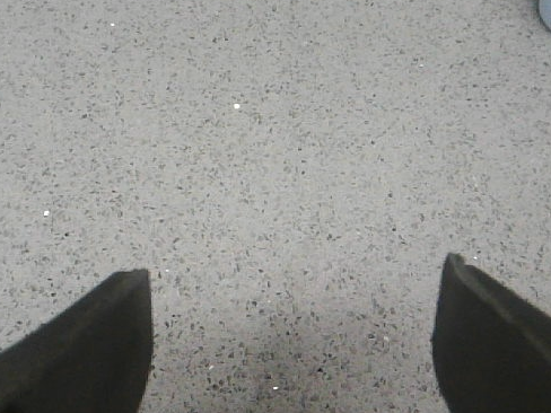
**What depth does the camera see pixel column 190, row 44 at in centimetres? Format: JSON**
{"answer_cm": 33.3}

**What depth does the camera see pixel column 84, row 170 at in centimetres? Format: JSON**
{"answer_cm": 29.7}

**What depth does the camera see pixel column 293, row 369 at in centimetres? Format: JSON**
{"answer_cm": 25.6}

**What depth does the camera see pixel column 81, row 183 at in centimetres? Format: JSON**
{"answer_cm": 29.5}

**What depth does the camera see pixel column 271, row 100 at in centimetres? Format: JSON**
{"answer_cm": 31.6}

**What depth does the camera see pixel column 296, row 253 at in centimetres? Format: JSON**
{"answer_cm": 27.9}

**Pixel column 370, row 140 is how far from the camera in centimetres? Format: JSON**
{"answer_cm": 30.6}

